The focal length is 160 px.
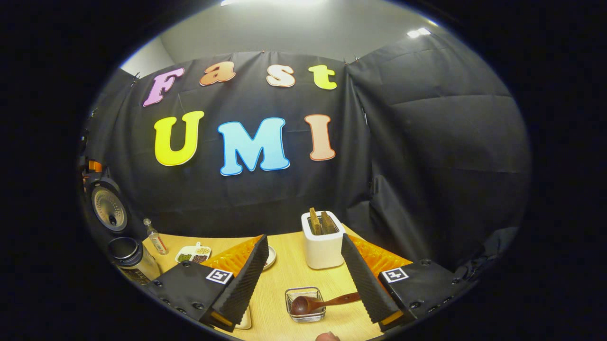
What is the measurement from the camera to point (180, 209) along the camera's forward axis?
605 mm

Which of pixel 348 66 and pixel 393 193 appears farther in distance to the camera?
pixel 348 66

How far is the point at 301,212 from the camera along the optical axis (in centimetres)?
81.0

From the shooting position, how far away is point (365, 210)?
0.874m

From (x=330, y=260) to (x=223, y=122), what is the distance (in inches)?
32.98

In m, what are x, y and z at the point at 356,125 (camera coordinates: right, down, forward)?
(0.328, -0.349, 0.883)

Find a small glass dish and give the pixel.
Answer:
(306, 318)

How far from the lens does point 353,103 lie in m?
0.892

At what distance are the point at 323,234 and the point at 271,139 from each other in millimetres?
577

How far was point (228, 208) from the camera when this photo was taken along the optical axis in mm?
693

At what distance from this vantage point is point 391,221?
73.1 cm

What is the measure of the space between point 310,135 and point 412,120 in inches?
22.55

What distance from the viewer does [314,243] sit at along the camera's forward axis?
38.1 cm

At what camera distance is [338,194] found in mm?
883

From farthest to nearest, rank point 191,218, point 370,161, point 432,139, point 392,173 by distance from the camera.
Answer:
point 370,161 → point 392,173 → point 191,218 → point 432,139

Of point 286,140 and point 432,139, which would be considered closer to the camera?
point 432,139

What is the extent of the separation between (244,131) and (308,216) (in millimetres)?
558

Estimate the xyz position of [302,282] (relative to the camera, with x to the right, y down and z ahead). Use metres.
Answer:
(-0.007, 0.363, 0.337)

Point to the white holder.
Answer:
[323, 243]
